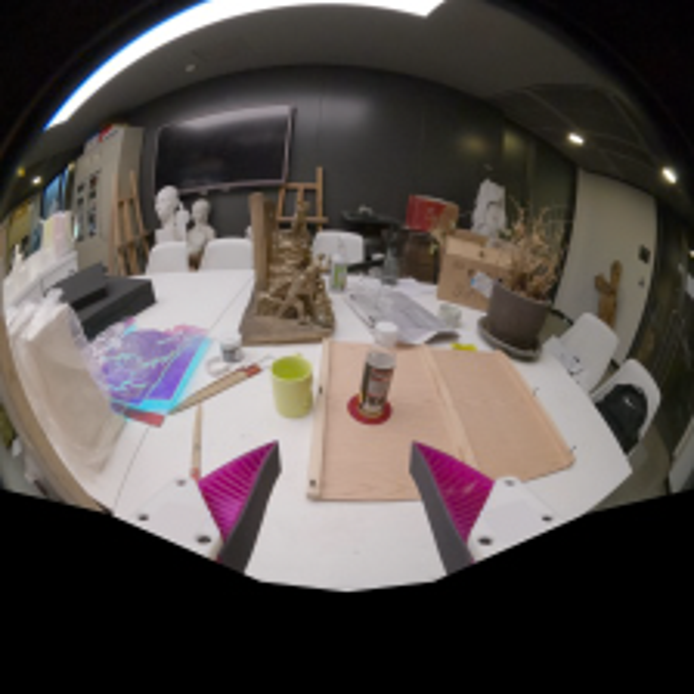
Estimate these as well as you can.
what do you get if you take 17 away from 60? 60 minus 17 is 43.
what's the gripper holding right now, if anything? it isn't holding anything, the jaws are open and empty.
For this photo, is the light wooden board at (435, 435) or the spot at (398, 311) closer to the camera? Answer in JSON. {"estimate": "light wooden board"}
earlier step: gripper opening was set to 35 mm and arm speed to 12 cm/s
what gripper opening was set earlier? 35 mm
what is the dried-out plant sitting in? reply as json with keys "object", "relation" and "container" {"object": "dried-out plant", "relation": "in", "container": "dark pot"}
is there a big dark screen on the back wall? yes, there's a big dark screen mounted on the back wall.
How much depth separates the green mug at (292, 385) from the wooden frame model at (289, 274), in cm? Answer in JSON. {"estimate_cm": 31.9}
